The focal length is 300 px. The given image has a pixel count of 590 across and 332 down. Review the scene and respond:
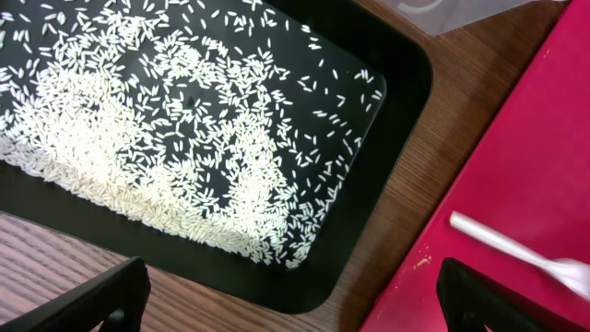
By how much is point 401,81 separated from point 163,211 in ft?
0.61

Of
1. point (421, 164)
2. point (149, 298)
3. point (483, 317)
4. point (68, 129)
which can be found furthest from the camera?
point (421, 164)

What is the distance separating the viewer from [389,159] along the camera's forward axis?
19.4cm

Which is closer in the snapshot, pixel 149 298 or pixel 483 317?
pixel 483 317

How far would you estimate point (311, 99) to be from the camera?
211 mm

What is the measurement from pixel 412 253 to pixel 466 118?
0.386 feet

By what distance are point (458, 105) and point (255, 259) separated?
7.82 inches

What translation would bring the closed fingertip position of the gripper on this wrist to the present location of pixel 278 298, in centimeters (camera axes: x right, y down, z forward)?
(-1.0, 5.3, 10.2)

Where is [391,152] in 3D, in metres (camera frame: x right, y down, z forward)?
(0.063, -0.009, 0.195)

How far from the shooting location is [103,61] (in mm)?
183

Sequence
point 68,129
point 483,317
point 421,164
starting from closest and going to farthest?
point 483,317 → point 68,129 → point 421,164

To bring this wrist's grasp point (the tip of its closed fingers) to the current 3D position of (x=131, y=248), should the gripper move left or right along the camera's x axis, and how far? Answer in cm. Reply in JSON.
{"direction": "left", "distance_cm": 9.5}

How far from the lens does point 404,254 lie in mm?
245

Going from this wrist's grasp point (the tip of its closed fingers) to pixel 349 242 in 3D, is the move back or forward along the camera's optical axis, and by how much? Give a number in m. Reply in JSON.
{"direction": "forward", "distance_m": 0.099}

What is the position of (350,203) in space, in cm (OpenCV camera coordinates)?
(3.9, 2.6, 21.2)

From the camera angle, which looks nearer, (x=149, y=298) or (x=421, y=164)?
(x=149, y=298)

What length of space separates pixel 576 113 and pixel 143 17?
0.35 metres

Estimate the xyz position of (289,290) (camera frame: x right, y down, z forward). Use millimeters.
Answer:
(-4, 86, 207)

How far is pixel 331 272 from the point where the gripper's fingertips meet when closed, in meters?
0.11

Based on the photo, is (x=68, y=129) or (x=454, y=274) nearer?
(x=454, y=274)

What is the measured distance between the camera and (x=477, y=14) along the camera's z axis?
6.98 inches

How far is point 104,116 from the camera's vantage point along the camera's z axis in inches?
7.36

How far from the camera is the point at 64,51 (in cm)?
17.9

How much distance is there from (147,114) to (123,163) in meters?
0.04

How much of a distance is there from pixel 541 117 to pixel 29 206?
37.2cm

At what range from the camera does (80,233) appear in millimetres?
163

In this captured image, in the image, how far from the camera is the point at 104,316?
75mm
